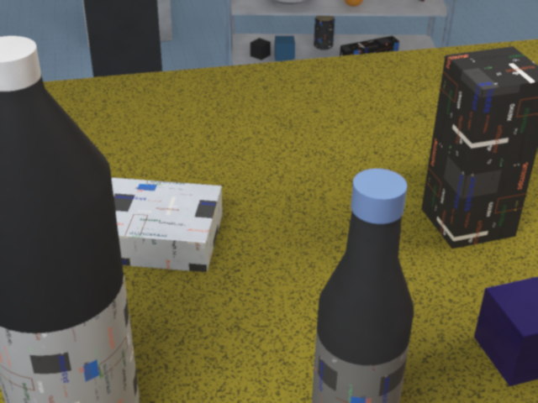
depth to the bottle seen at (x=366, y=301) (mm):
473
distant one of pixel (x=98, y=391), the box seen at (x=482, y=145):
box seen at (x=482, y=145)
viewer distance to pixel (x=132, y=351) (mm):
531
estimated depth of pixel (x=524, y=121) (mm):
699
pixel (x=118, y=212) observed depth (mm):
747
pixel (x=319, y=342) distance from viewpoint (mm):
512
depth reading for pixel (x=88, y=147) (mm):
439
